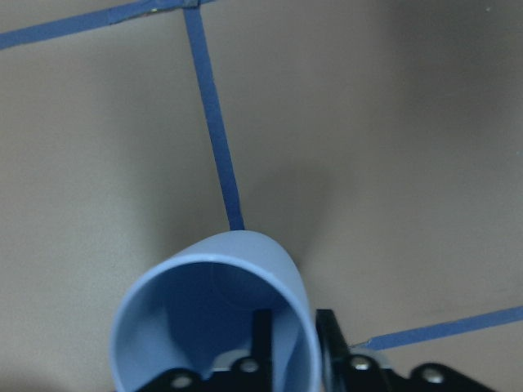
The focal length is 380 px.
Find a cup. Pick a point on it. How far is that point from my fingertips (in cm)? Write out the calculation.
Where the fingertips would meet: at (293, 333), depth ≈ 16.0 cm
Cup: at (184, 314), depth ≈ 18.9 cm
Forward = object depth − fingertip depth = 18.9 − 16.0 = 2.9 cm
Right of the fingertips ≈ -5.2 cm
Down from the fingertips ≈ 0.1 cm
Distance = √(forward² + right² + down²) = √(2.9² + (-5.2)² + 0.1²) = 6.0 cm
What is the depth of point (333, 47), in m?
0.230
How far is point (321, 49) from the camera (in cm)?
23.0
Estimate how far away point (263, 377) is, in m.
0.108
